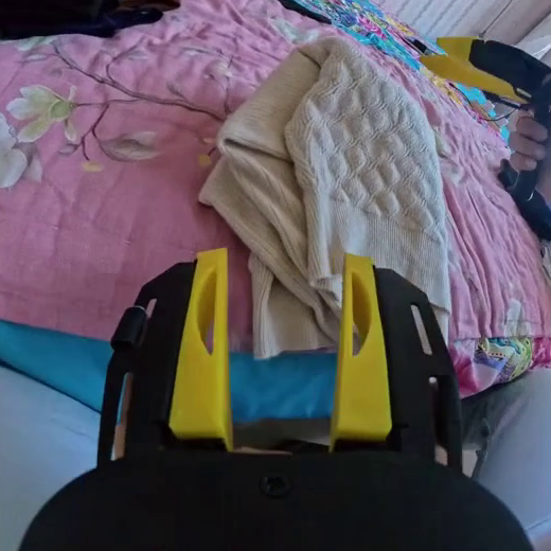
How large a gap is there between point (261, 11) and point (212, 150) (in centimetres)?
50.4

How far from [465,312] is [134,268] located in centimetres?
39.2

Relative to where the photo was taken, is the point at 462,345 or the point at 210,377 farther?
the point at 462,345

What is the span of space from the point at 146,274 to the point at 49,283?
0.075 m

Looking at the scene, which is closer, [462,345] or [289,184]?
[289,184]

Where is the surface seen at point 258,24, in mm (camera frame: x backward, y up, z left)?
(-453, 485, 40)

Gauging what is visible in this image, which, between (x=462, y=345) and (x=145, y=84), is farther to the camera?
(x=462, y=345)

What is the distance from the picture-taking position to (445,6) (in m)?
1.264

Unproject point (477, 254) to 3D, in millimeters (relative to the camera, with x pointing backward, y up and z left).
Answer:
(-428, 29, -335)

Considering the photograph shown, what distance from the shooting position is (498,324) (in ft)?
1.261

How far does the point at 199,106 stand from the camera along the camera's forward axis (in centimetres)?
29.0

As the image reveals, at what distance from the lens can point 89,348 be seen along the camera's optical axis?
0.196 metres

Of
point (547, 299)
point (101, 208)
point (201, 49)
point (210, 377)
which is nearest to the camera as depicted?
point (210, 377)

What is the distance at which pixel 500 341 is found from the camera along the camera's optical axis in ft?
1.252

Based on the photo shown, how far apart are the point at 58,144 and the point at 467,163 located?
0.795 meters

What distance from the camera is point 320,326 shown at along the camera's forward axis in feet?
0.792

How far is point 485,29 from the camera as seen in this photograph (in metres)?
1.316

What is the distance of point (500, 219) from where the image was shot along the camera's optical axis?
0.527 meters

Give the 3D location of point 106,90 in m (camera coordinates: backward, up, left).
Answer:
(-0.244, 0.187, 0.179)

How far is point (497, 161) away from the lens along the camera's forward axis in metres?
0.761

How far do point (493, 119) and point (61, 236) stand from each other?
159.1 cm

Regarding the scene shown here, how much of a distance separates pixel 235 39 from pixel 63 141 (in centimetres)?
34.6

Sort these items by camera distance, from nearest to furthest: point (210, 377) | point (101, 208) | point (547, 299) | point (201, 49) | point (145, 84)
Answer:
1. point (210, 377)
2. point (101, 208)
3. point (145, 84)
4. point (201, 49)
5. point (547, 299)
